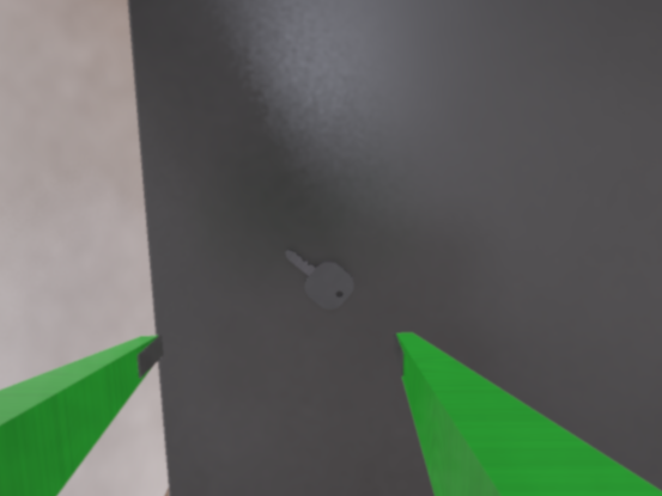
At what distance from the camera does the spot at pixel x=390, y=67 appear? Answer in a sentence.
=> The distance between the lens and the spot at pixel x=390, y=67 is 213 millimeters.
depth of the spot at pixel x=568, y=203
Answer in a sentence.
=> Seen from the camera, the spot at pixel x=568, y=203 lies at a depth of 229 millimeters.
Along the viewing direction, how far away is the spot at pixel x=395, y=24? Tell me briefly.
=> The spot at pixel x=395, y=24 sits 209 millimeters from the camera.
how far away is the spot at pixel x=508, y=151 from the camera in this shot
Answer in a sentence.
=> From the lens, the spot at pixel x=508, y=151 is about 223 millimeters away.
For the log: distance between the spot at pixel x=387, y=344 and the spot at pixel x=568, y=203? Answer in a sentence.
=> The actual distance between the spot at pixel x=387, y=344 and the spot at pixel x=568, y=203 is close to 127 millimeters.
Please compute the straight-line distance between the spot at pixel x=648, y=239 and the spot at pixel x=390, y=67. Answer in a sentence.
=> The distance of the spot at pixel x=648, y=239 from the spot at pixel x=390, y=67 is about 170 millimeters.
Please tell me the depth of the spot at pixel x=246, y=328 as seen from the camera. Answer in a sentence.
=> In this image, the depth of the spot at pixel x=246, y=328 is roughly 244 millimeters.
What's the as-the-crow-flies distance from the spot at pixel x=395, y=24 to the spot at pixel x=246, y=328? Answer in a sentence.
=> The distance separating the spot at pixel x=395, y=24 and the spot at pixel x=246, y=328 is roughly 182 millimeters.
